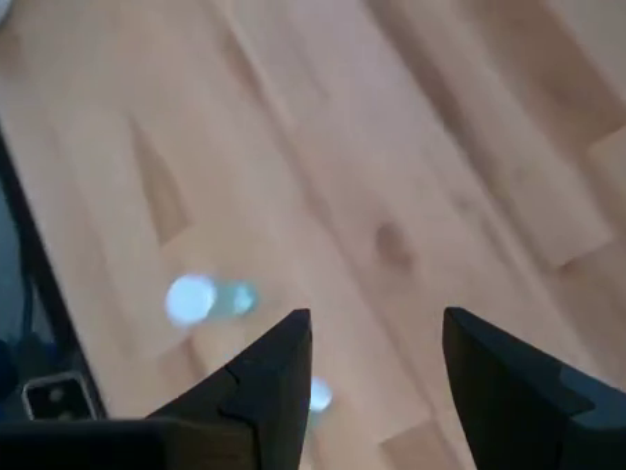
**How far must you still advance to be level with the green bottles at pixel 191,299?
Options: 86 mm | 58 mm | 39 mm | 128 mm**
128 mm

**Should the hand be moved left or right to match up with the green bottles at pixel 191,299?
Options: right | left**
left

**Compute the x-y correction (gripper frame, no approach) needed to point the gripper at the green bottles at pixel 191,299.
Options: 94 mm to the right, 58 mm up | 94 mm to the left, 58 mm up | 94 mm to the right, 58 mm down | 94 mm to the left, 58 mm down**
94 mm to the left, 58 mm down

